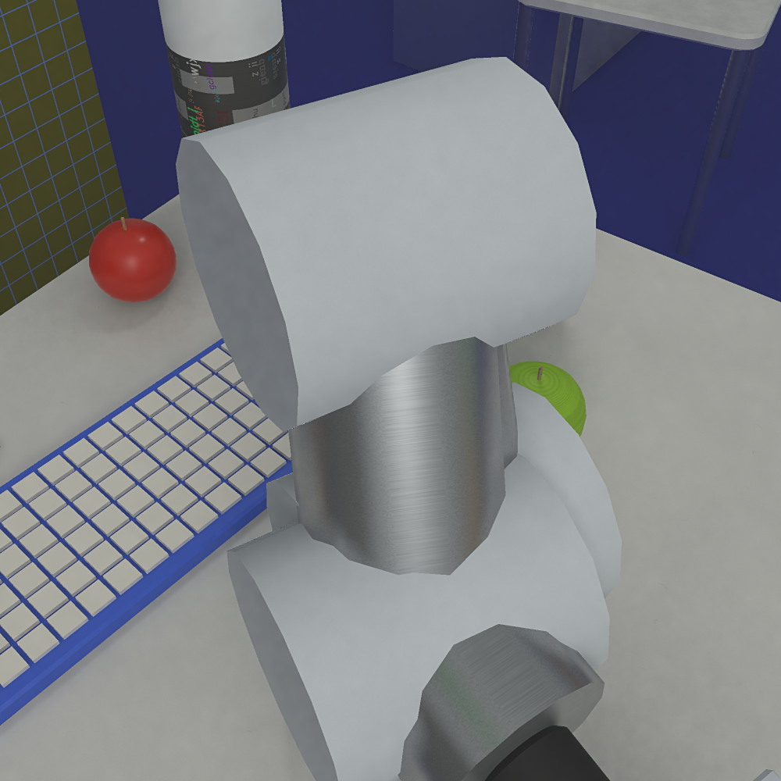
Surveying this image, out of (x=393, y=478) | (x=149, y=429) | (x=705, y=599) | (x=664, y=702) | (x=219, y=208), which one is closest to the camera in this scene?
(x=219, y=208)

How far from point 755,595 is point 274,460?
30.3 centimetres

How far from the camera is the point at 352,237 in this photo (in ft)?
0.968

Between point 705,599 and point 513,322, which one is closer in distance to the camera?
point 513,322

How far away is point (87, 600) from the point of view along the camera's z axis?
0.534 metres

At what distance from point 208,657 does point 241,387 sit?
192mm

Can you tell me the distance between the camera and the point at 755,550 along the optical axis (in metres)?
0.579

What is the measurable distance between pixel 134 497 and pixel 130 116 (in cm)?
184.7

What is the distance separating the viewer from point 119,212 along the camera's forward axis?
4.088ft

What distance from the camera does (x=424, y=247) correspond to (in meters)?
0.304

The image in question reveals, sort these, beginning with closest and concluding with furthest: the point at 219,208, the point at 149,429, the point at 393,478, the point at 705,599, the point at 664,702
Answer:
the point at 219,208 < the point at 393,478 < the point at 664,702 < the point at 705,599 < the point at 149,429

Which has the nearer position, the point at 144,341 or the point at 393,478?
the point at 393,478

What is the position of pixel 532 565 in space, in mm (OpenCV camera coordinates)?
(53, 65, 352)

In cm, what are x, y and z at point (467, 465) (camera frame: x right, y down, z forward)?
(2.8, 2.7, 34.1)

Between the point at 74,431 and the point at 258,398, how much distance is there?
0.322 metres

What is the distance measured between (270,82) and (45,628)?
417 millimetres

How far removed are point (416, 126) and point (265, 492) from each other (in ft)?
1.079

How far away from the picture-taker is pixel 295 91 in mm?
2305

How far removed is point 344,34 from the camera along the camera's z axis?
250.5cm

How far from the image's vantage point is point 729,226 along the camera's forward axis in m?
1.947

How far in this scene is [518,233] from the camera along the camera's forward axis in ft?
1.039

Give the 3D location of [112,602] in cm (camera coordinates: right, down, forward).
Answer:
(-15.8, 12.1, 53.7)
